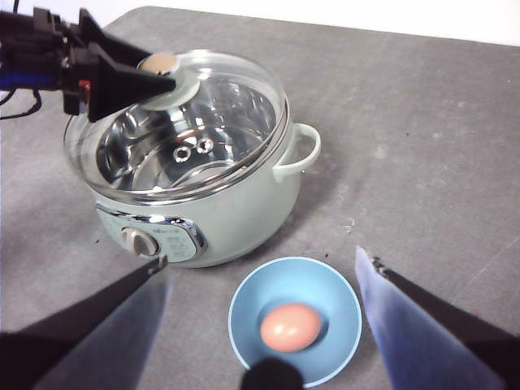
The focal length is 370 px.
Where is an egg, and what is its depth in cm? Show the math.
Position in the image: (290, 327)
Edge pixels: (260, 327), (321, 327)
Size in the image = 321 - 260 = 61 px
True size ~ 5.8 cm
Distance from the camera = focal length * true size / size in the image = 370 * 5.8 / 61 = 35.2 cm
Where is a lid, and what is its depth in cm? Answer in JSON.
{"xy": [218, 106], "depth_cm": 46.8}
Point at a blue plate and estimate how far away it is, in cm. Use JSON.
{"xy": [337, 312], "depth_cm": 36.2}
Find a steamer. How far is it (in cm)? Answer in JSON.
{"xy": [244, 210], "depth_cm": 36.4}
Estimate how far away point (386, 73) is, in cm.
64.3
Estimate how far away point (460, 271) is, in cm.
39.5
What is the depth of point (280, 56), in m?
0.73
